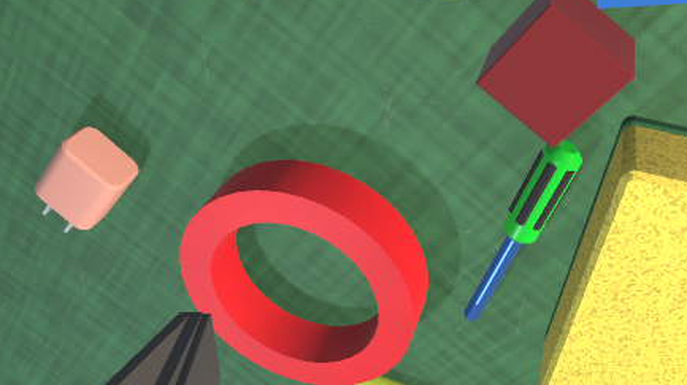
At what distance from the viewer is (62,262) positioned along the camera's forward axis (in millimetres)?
361

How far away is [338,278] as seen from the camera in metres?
0.299

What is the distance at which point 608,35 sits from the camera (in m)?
0.189

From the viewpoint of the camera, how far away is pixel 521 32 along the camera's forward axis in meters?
0.186

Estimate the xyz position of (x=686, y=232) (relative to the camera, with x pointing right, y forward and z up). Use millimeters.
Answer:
(99, 189, -11)

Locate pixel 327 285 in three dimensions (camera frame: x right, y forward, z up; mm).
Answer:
(-7, 304, -43)

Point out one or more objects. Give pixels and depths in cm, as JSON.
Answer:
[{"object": "plug", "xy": [84, 178], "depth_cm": 28.7}, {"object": "screwdriver", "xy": [529, 214], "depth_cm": 23.2}, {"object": "block", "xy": [559, 62], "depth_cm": 18.4}]

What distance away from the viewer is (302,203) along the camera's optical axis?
25.1 cm

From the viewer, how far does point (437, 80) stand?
0.233m

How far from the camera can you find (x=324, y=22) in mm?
236

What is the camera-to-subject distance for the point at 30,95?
303mm
